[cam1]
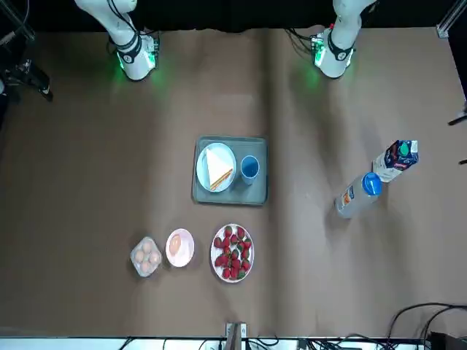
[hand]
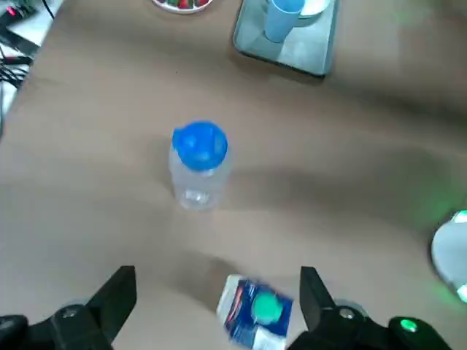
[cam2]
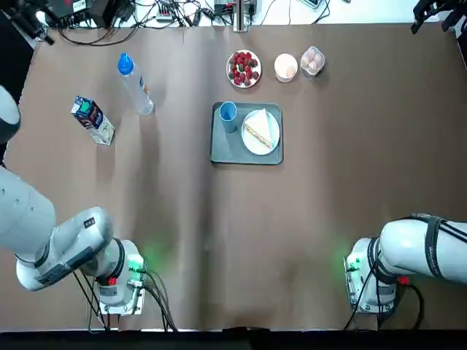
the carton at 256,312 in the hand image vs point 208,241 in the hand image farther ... point 208,241 in the hand image
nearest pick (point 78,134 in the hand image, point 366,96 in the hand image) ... point 78,134 in the hand image
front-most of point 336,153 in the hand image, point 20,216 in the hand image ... point 20,216 in the hand image
